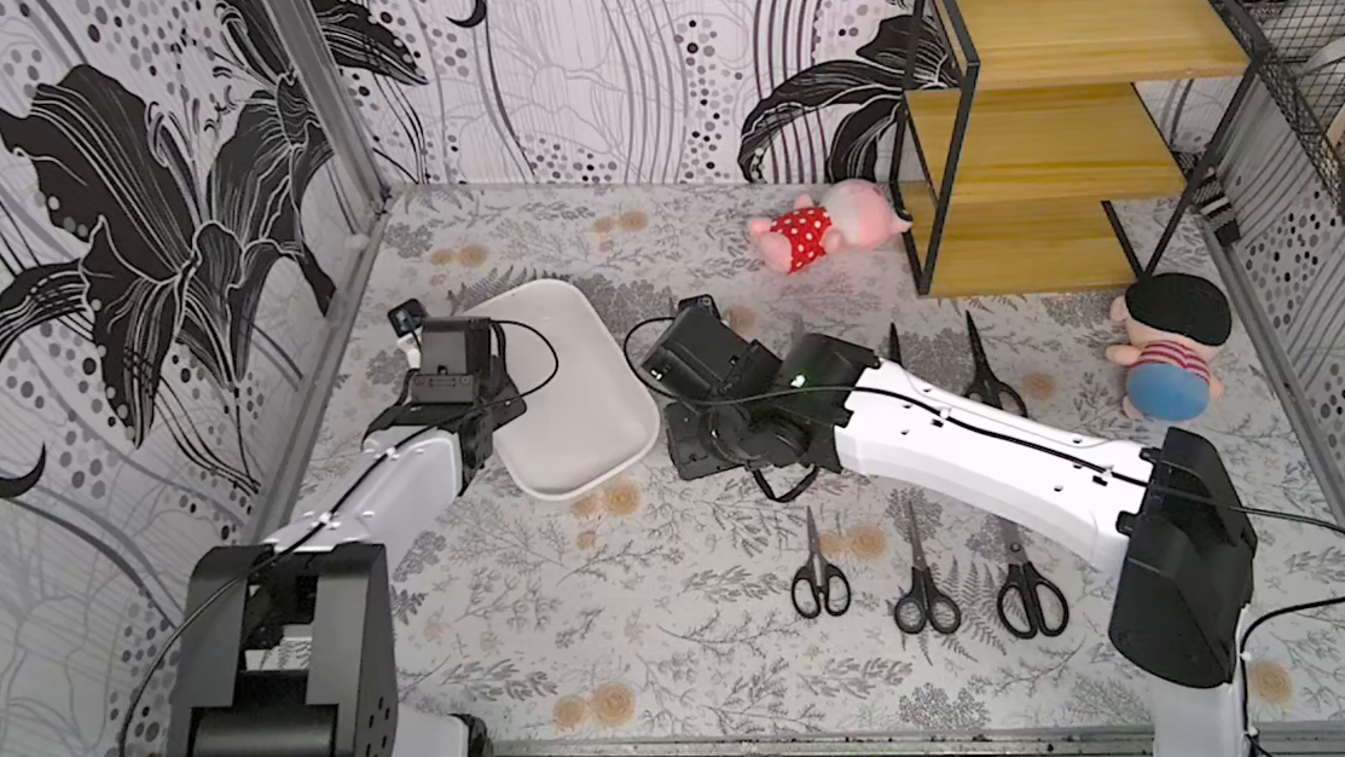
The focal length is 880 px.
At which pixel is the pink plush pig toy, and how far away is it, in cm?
(856, 213), 111.8 cm
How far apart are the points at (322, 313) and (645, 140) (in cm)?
48.1
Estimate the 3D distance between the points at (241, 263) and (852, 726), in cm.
79.3
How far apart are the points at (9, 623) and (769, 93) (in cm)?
92.1
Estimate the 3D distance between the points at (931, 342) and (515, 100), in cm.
62.1
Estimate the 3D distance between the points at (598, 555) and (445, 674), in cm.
17.5
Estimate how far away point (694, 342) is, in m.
0.616
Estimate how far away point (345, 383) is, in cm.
104.2
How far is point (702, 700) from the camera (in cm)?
81.9
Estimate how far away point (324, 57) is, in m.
1.083
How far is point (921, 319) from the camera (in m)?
1.093
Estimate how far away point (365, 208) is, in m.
1.266
